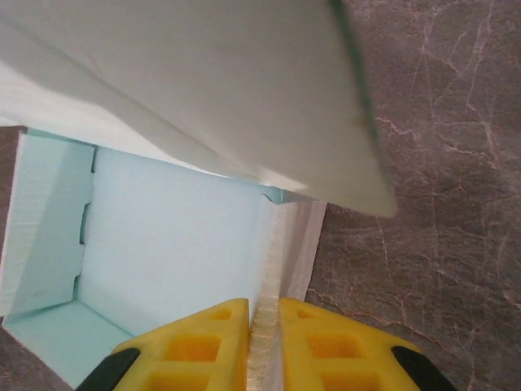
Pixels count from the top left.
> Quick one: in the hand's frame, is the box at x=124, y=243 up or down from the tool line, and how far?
Down: 1.2 in.
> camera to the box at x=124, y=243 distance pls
Approx. 7.0 in.
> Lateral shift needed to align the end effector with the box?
Left: 3.1 in.
